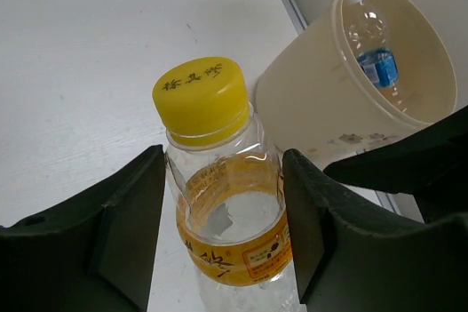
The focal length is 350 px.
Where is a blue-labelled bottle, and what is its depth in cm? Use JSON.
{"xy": [376, 63], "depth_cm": 50.7}
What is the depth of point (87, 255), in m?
0.073
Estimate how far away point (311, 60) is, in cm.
48.0
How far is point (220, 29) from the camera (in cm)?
66.4
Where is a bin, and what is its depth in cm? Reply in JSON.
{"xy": [308, 94], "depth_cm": 49.5}
